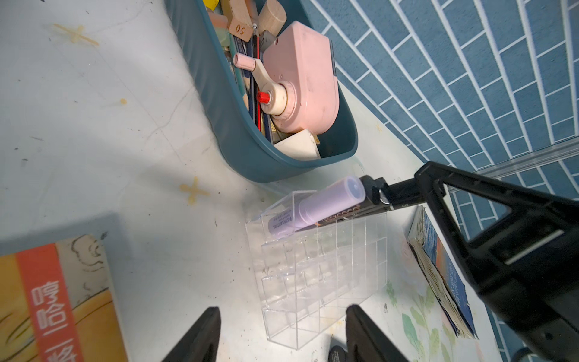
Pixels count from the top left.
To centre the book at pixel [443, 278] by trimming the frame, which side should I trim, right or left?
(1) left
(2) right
1

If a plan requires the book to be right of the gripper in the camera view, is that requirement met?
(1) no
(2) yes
2

